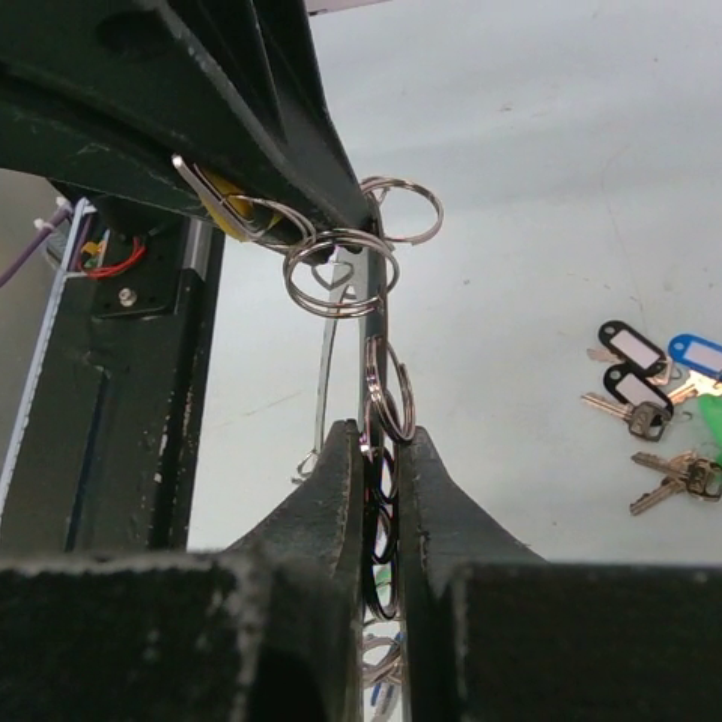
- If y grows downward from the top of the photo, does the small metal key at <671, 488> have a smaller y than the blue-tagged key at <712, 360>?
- No
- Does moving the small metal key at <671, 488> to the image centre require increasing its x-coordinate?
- No
